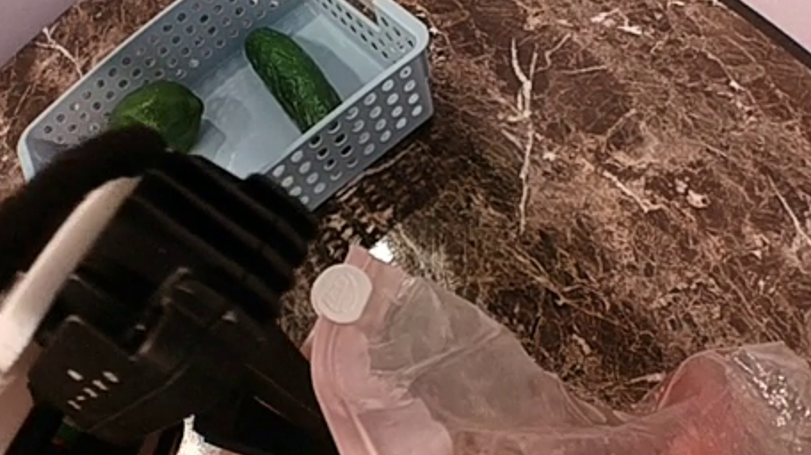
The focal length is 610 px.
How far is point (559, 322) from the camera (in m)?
0.373
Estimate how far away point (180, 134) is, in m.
0.460
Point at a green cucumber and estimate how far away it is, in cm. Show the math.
Pixel: (285, 68)
Edge pixels: (268, 90), (310, 59)
Size in the image = sqrt((310 - 268)**2 + (90 - 59)**2) = 52 px
Real size ~ 4.1 cm
Distance = focal length * real size / size in the image = 610 * 4.1 / 52 = 48.1 cm
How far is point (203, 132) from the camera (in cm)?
49.5
